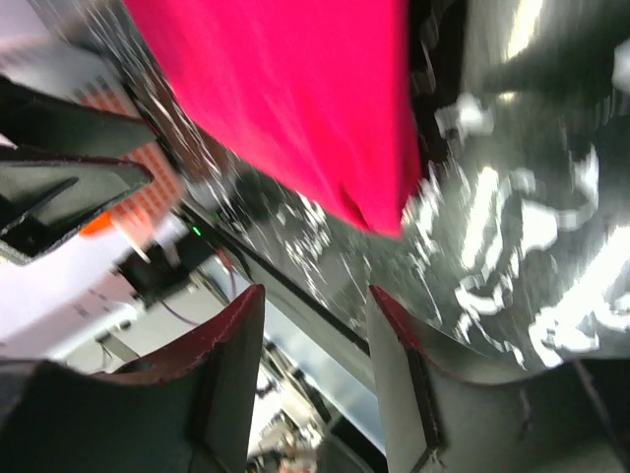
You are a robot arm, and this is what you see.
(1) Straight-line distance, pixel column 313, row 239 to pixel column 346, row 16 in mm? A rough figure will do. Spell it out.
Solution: Two hundred twelve millimetres.
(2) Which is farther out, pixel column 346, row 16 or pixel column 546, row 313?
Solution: Pixel column 546, row 313.
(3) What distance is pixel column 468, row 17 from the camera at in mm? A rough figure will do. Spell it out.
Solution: One hundred eleven millimetres.
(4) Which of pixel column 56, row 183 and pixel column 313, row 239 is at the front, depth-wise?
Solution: Pixel column 56, row 183.
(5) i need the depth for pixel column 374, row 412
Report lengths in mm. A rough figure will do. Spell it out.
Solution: Six hundred fourteen millimetres.
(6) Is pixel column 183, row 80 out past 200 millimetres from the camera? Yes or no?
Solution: Yes.
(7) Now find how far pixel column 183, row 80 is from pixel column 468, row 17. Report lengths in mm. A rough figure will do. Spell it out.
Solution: One hundred ninety-three millimetres.
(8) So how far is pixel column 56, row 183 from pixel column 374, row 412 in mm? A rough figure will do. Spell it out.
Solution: Five hundred sixty-two millimetres.
